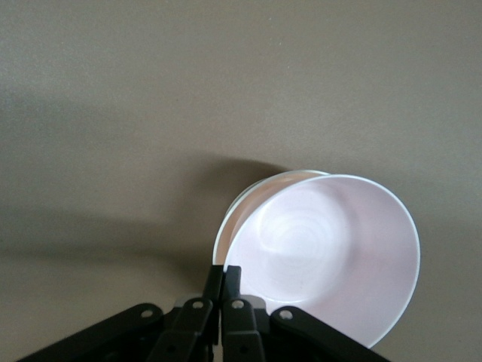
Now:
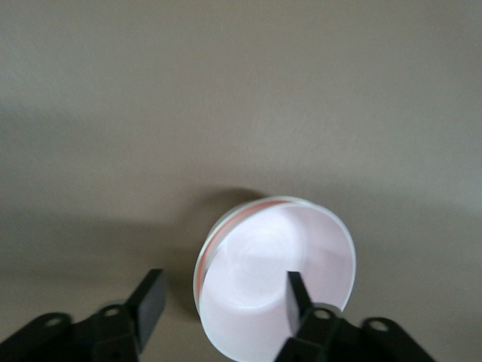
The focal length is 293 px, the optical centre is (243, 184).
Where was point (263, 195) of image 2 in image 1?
[285, 169]
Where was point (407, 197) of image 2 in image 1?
[441, 173]
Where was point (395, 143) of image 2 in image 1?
[429, 114]
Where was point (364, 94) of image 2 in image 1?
[395, 60]
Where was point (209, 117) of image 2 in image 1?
[229, 85]
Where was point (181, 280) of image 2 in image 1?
[201, 257]
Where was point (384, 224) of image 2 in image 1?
[414, 202]
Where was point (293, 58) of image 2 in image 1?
[319, 20]
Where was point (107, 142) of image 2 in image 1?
[123, 113]
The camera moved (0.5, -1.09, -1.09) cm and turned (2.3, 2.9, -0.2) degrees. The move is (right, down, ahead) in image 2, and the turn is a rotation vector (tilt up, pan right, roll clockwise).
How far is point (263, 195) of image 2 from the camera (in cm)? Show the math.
Same point in image 1: (285, 169)
Lens distortion: small
Corrected for the turn = (285, 169) rotated by (-2.3, -2.9, 0.2) degrees = (270, 181)
Disparity in y = 181 - 195 = -14 px
Pixels from centre = 181 - 184 = -3 px
Depth = (focal length · move down - pixels from centre · move ahead) / disparity = (293 · (-1.09) - (-3) · (-1.09)) / (-14) = (-319.37 - 3.27) / (-14) = -322.64 / (-14) = 23.0 cm
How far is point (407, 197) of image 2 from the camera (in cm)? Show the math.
Same point in image 1: (441, 173)
Lens distortion: small
Corrected for the turn = (441, 173) rotated by (-2.3, -2.9, 0.2) degrees = (420, 186)
Disparity in x = 420 - 407 = 13 px
Pixels from centre = 420 - 243 = 177 px
Depth = (focal length · move right - pixels from centre · move ahead) / disparity = (293 · 0.5 - 177 · (-1.09)) / 13 = (146.5 - (-192.93)) / 13 = 339.43 / 13 = 26.1 cm
